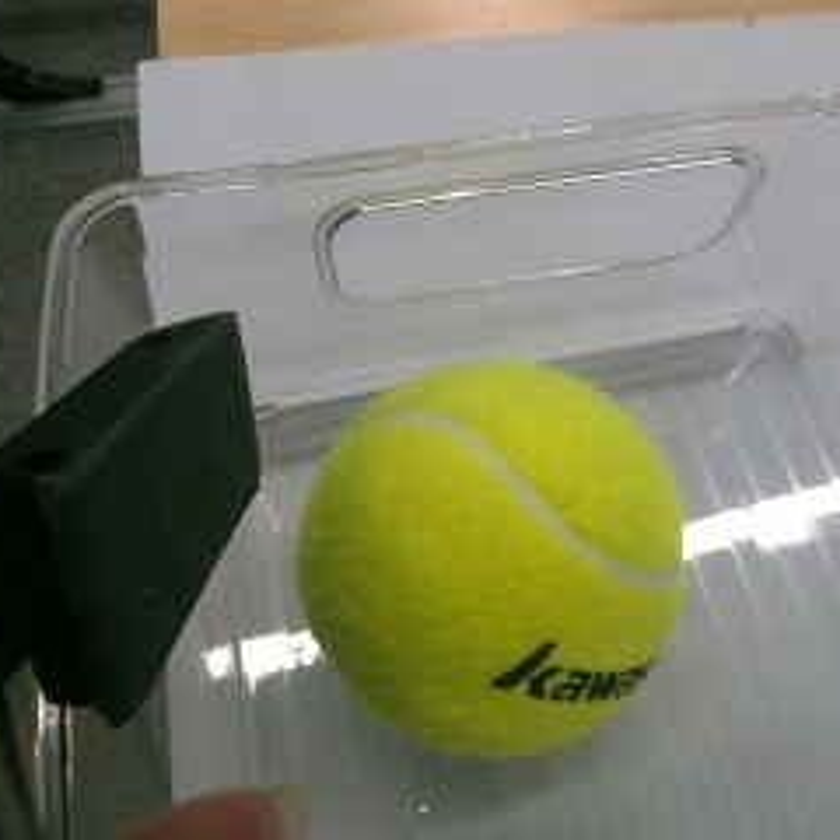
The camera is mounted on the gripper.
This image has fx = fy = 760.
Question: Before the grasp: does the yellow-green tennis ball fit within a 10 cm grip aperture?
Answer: Yes.

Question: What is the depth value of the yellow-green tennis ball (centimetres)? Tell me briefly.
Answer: I'd estimate 10.8 cm.

